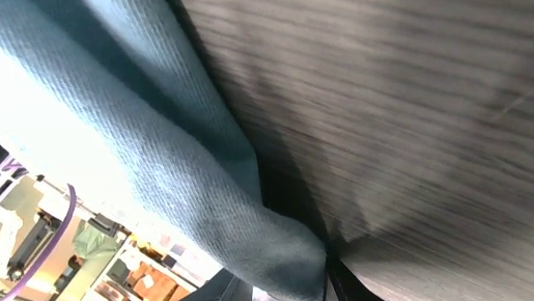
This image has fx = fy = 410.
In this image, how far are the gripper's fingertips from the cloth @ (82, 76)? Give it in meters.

~0.096 meters.

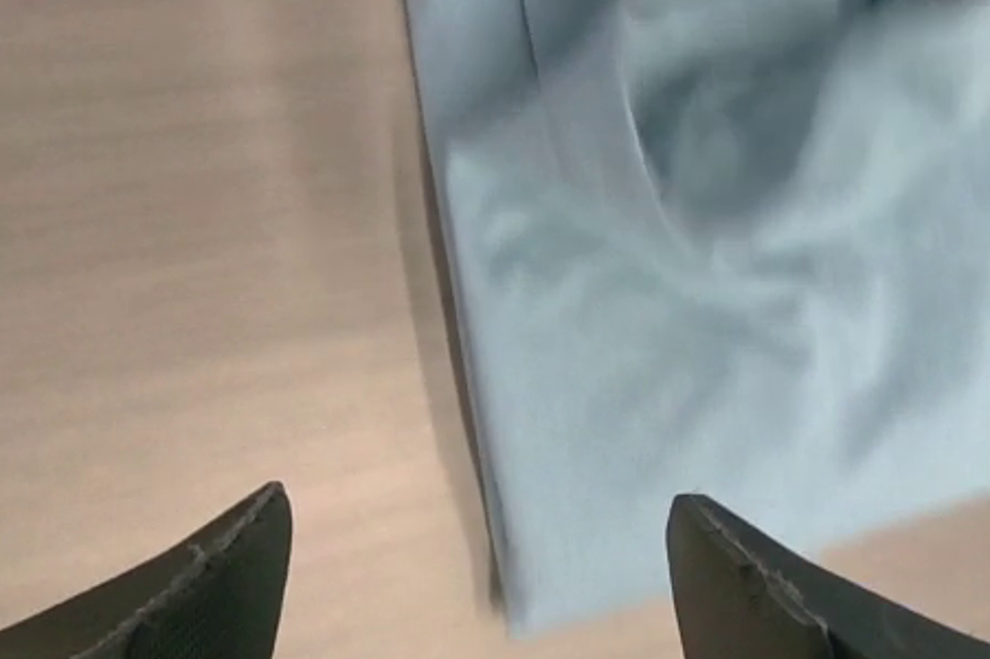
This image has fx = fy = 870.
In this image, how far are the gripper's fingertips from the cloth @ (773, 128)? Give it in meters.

~0.178 meters.

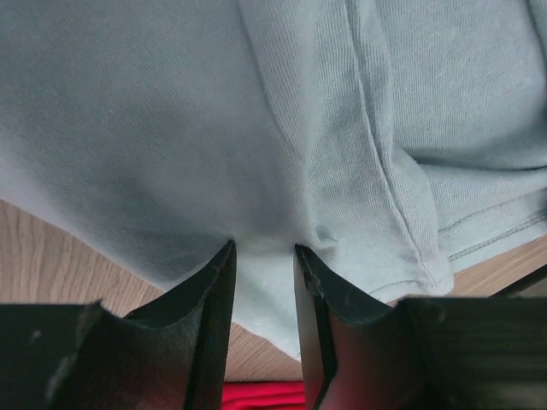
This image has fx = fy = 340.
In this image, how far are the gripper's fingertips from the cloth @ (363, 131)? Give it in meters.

~0.065 meters.

